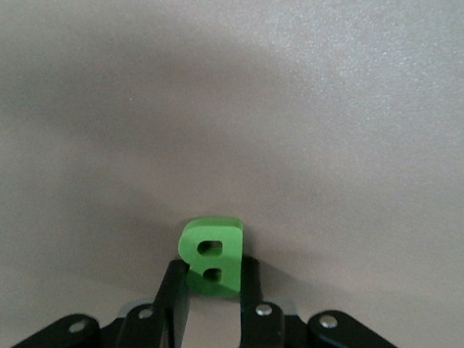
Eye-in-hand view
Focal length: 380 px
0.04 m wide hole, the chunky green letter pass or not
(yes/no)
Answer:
Yes
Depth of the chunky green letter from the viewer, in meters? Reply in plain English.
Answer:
The camera's distance to the chunky green letter comes out to 0.150 m.
